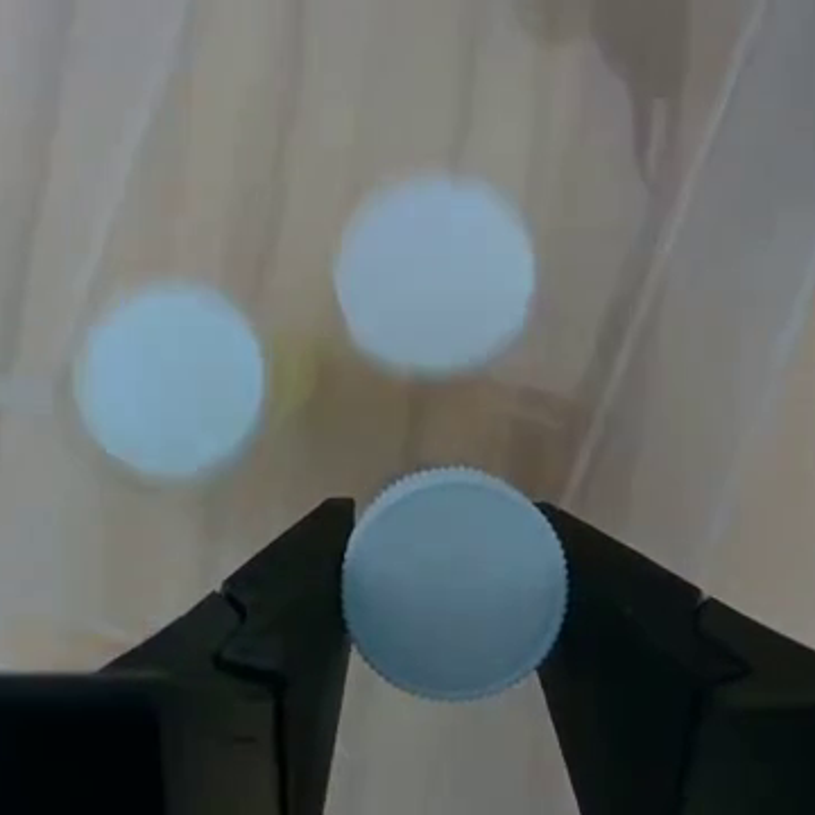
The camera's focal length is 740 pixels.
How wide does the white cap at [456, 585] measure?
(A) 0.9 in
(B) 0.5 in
A

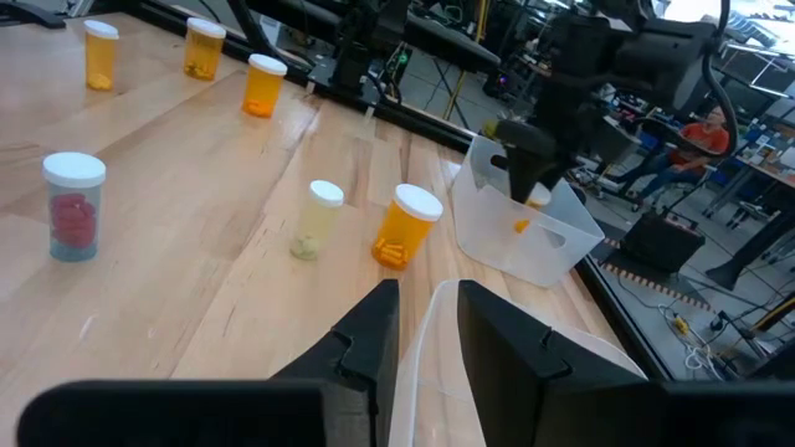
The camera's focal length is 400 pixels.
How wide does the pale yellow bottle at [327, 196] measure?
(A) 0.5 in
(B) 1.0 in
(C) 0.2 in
B

